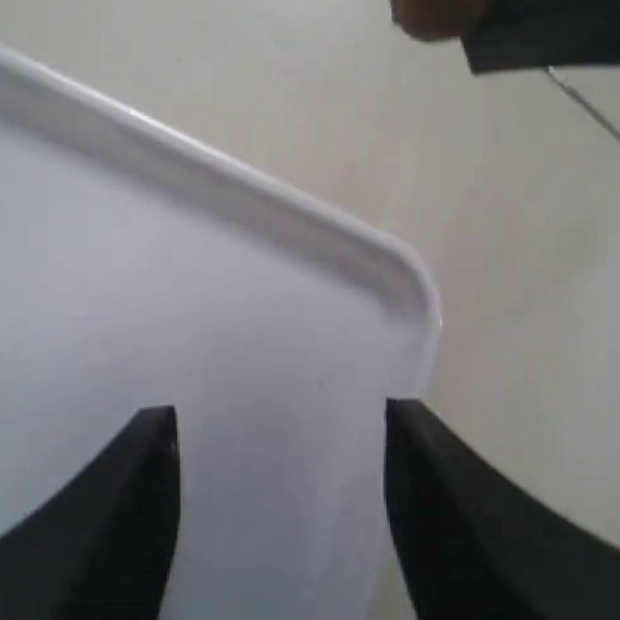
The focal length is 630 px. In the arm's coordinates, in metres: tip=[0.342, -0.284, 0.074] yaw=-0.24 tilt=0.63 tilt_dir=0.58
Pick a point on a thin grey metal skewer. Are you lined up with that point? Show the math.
Thin grey metal skewer: pixel (561, 83)
Spot straight below the gripper: (150, 406)
Offset right in the image ≈ 0.187 m
Offset up in the image ≈ 0.137 m
Image right, in the arm's axes = (cos(yaw), sin(yaw)) = (cos(-0.24), sin(-0.24)) = (0.971, -0.238)
Image up, in the arm's axes = (-sin(yaw), cos(yaw)) = (0.238, 0.971)
Move = offset right × image right + offset up × image up = 0.187 × (0.971, -0.238) + 0.137 × (0.238, 0.971) = (0.214, 0.089) m
Goal = tip + move = (0.342, -0.284) + (0.214, 0.089) = (0.556, -0.195) m
Length of the move = √(0.214² + 0.089²) = 0.232 m
Lined up (within 0.02 m)? 0.232 ≥ 0.02, so no
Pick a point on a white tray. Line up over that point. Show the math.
White tray: pixel (75, 268)
Spot straight below the gripper: (150, 406)
Offset right in the image ≈ -0.024 m
Offset up in the image ≈ 0.043 m
Image right, in the arm's axes = (cos(yaw), sin(yaw)) = (cos(-0.24), sin(-0.24)) = (0.971, -0.238)
Image up, in the arm's axes = (-sin(yaw), cos(yaw)) = (0.238, 0.971)
Move = offset right × image right + offset up × image up = -0.024 × (0.971, -0.238) + 0.043 × (0.238, 0.971) = (-0.013, 0.047) m
Goal = tip + move = (0.342, -0.284) + (-0.013, 0.047) = (0.329, -0.237) m
Length of the move = √((-0.013)² + 0.047²) = 0.049 m
Already lined up (within 0.02 m)? 0.049 ≥ 0.02, so no
